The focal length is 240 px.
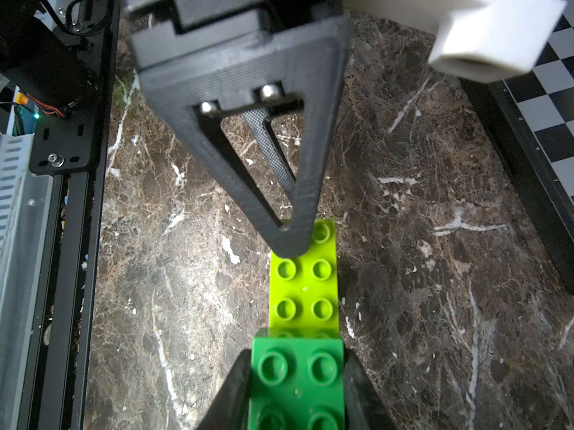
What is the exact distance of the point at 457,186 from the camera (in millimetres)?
245

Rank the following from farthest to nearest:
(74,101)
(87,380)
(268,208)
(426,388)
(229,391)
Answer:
1. (74,101)
2. (87,380)
3. (426,388)
4. (268,208)
5. (229,391)

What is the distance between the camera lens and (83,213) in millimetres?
268

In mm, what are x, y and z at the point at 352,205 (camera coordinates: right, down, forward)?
(68, -9, 248)

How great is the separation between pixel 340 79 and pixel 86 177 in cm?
31.9

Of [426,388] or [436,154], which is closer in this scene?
[426,388]

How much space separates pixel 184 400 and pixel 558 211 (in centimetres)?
36.4

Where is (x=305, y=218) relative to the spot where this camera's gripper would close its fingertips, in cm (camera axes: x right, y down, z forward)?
(0.4, -5.1, 0.3)

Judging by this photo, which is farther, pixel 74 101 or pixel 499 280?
pixel 74 101

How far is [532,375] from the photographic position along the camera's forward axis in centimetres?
19.7

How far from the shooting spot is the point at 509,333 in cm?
20.7

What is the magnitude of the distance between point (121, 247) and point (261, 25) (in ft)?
0.859

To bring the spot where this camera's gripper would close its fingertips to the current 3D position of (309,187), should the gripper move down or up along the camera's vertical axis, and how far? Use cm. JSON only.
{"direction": "up", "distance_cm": 6.2}

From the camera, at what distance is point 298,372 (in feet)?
0.257

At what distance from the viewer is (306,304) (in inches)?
4.15

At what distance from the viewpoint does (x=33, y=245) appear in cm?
26.1

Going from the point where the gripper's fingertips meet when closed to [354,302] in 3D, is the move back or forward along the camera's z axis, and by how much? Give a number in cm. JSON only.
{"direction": "forward", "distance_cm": 13.0}

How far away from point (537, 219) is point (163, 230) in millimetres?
370

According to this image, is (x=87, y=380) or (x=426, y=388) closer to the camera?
(x=426, y=388)

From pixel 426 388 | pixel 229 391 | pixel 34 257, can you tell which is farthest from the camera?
pixel 34 257

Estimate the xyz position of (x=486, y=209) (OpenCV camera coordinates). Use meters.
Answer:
(0.201, -0.005, 0.237)

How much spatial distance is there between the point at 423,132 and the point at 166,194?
0.287 m

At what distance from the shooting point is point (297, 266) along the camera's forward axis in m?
0.110

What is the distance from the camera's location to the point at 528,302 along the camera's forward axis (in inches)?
8.35

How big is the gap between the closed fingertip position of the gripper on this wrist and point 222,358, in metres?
0.157

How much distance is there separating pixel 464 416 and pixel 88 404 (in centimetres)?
33.1

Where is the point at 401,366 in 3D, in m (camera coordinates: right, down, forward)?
(0.102, 0.125, 0.207)
